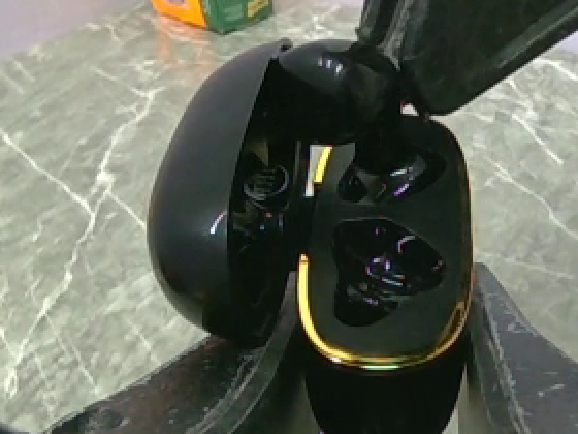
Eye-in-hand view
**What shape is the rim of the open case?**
A rounded rectangle

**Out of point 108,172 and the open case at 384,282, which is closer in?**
open case at 384,282

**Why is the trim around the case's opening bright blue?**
The trim isn't blue; it's gold-colored.

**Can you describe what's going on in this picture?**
Dark gripper jaws surround a glossy black earbud case with its lid open, showing molded hollows inside and a gold-colored rim. Another dark gripper part reaches in from the top right, near a shiny black piece at the top of the case. Behind it is a gray-green surface with white veins, and part of an orange and green box shows at the top.

